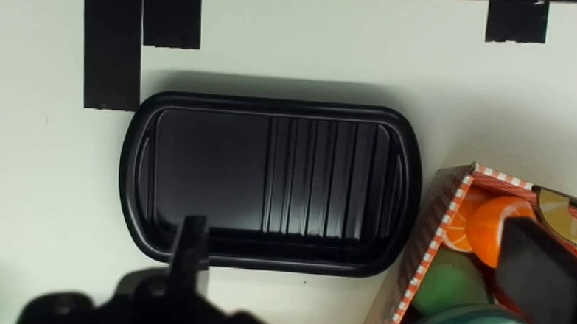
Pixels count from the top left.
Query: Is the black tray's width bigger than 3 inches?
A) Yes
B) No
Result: A
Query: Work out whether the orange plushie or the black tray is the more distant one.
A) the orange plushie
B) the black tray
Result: B
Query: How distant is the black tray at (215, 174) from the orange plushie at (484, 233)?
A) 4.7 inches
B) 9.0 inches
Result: B
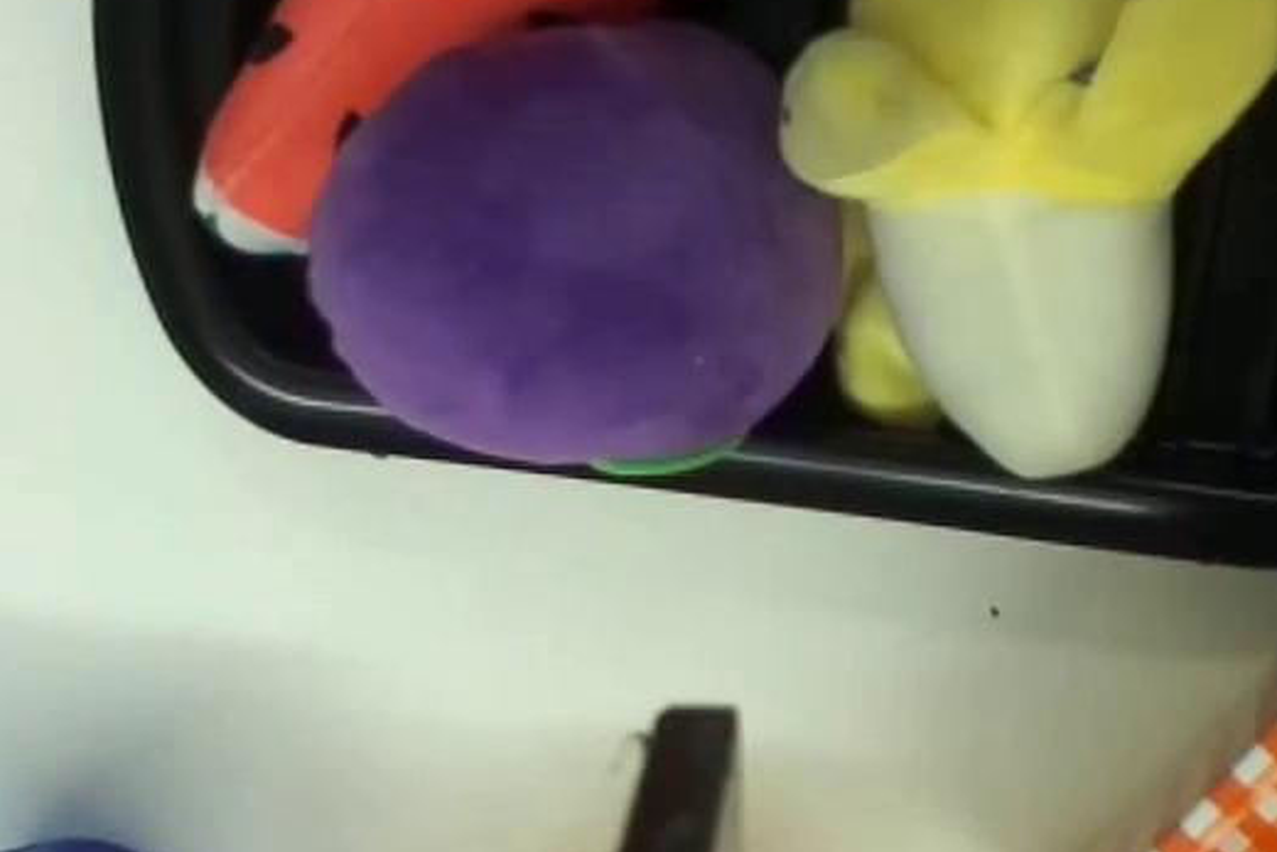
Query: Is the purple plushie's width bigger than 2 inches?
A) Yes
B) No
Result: A
